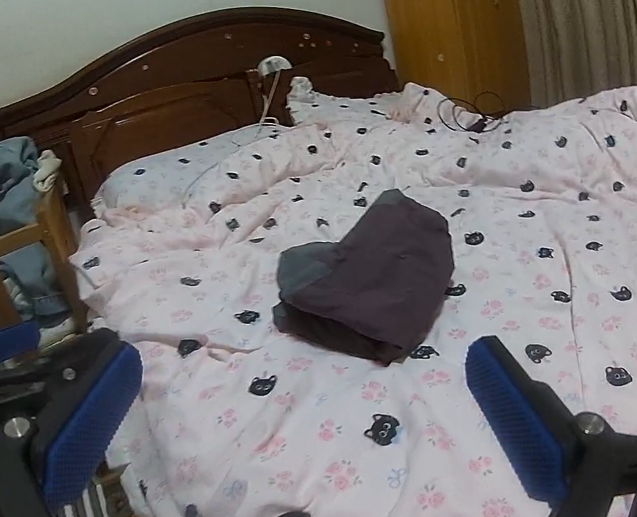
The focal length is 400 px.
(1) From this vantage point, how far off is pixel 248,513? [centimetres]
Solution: 24cm
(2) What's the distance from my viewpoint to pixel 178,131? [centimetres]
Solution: 121cm
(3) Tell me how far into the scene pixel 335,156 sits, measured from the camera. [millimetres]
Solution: 1068mm
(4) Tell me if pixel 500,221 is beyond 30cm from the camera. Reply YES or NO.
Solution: YES
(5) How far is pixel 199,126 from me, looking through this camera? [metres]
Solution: 1.25m
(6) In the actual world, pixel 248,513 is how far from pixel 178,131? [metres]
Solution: 1.22m
